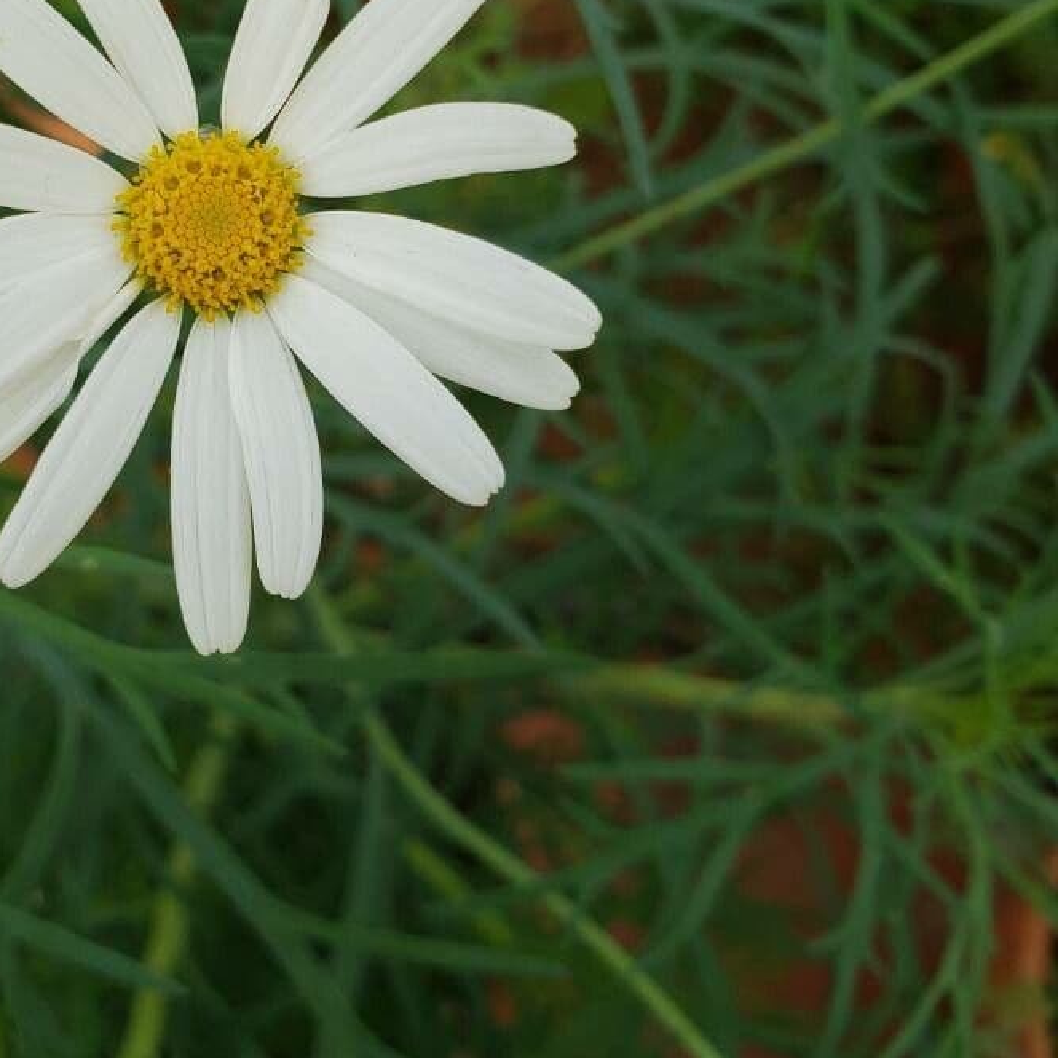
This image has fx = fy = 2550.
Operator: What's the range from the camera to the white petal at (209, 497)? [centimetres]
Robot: 18.6 centimetres.
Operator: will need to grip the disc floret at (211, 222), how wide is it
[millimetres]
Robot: 14 millimetres.
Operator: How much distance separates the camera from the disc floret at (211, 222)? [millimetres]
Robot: 190 millimetres.
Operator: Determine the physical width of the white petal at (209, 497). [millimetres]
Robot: 5 millimetres.
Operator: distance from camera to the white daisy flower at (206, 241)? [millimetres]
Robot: 190 millimetres.
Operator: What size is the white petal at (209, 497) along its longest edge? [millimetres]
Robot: 24 millimetres.
